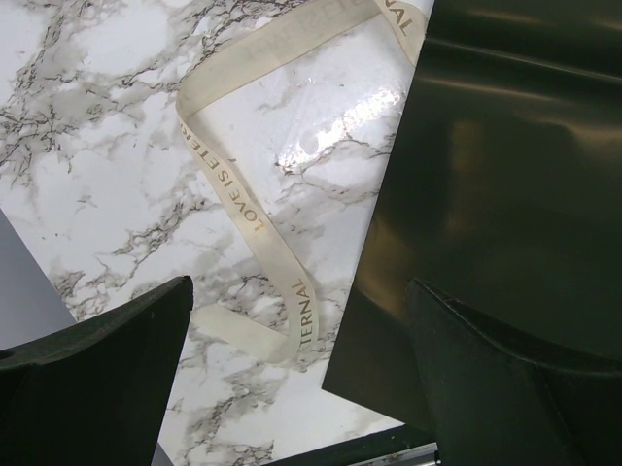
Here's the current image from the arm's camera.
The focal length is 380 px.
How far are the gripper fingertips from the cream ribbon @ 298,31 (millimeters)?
170
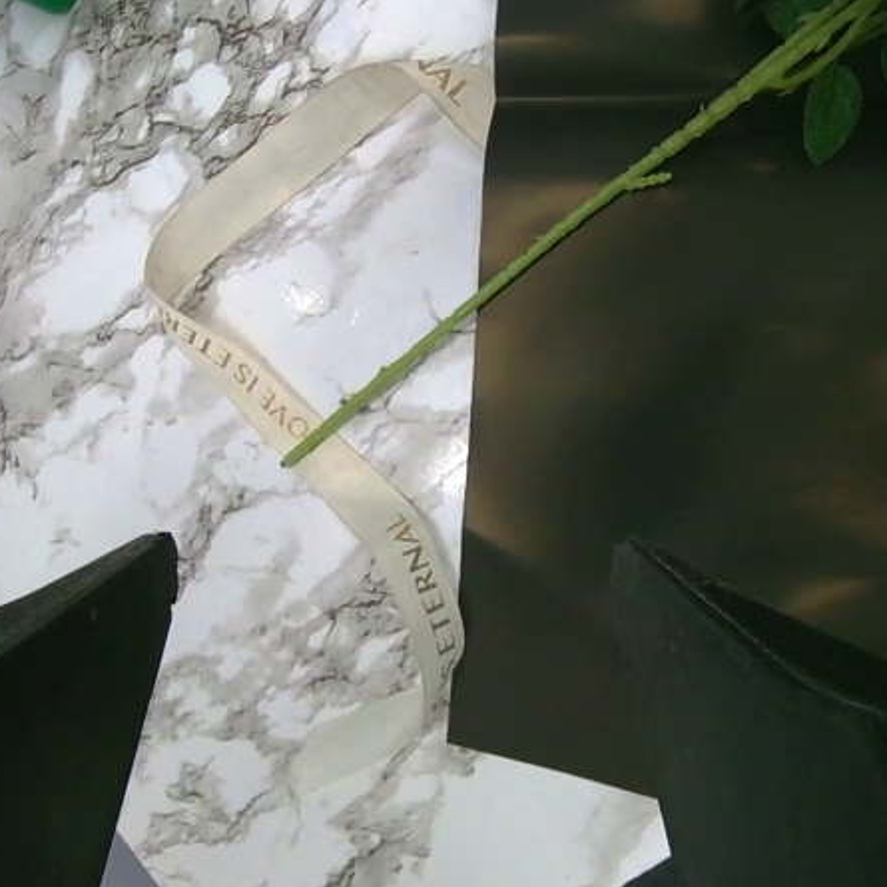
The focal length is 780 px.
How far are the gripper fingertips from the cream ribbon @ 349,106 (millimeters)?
225
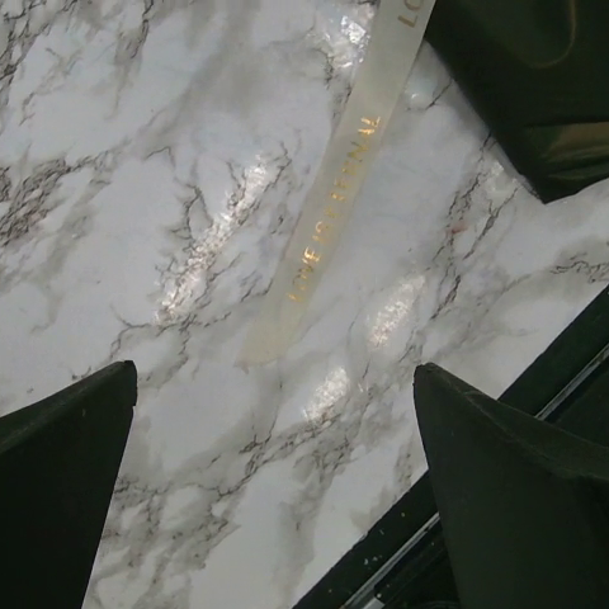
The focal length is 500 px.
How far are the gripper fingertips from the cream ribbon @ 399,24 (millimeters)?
197
